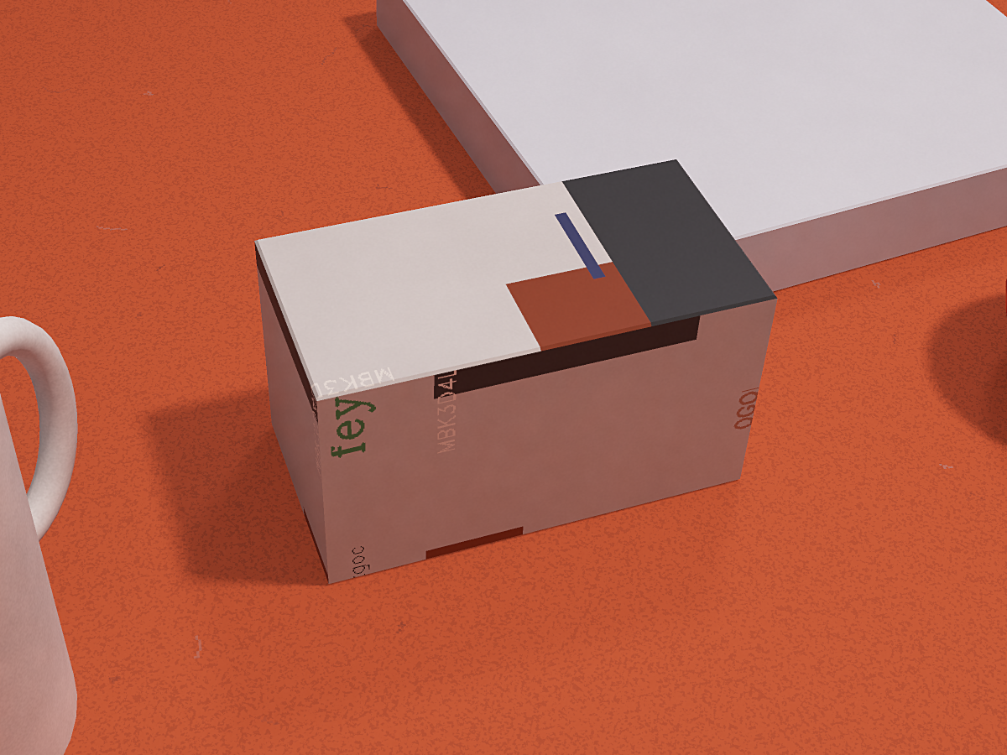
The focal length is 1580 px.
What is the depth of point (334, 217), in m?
0.579
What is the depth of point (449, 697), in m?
0.431
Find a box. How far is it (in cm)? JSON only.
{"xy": [508, 362], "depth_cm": 41.9}
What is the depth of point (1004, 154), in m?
0.570
